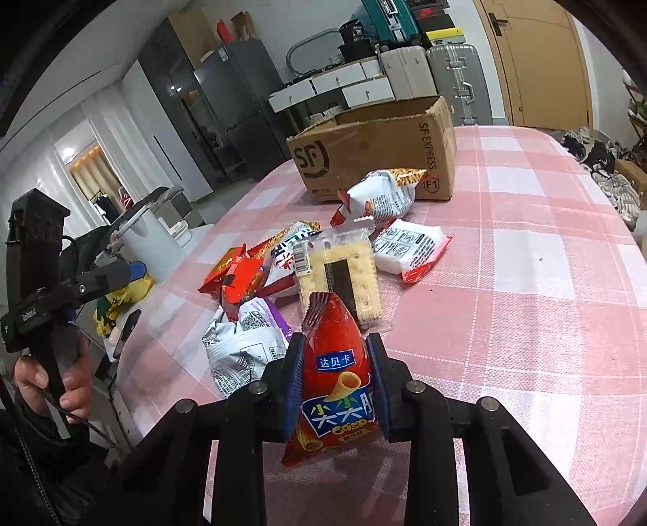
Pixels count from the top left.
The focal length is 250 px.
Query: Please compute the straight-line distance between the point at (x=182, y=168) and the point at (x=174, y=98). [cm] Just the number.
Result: 119.0
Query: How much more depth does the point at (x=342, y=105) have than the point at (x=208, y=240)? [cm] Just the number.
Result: 146.2
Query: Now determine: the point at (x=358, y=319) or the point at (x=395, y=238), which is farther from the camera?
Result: point at (x=395, y=238)
